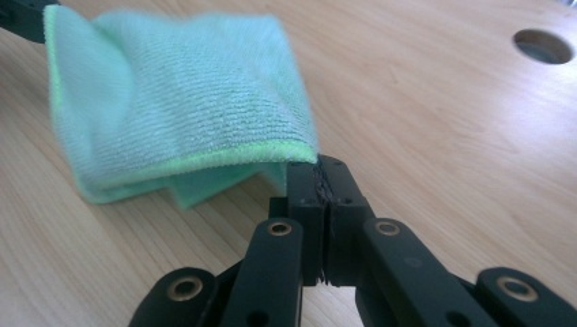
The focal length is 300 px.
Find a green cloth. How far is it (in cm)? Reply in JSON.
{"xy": [178, 101], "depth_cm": 12.5}
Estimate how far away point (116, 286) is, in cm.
16.0
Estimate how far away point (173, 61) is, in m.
0.14
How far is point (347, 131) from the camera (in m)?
0.22
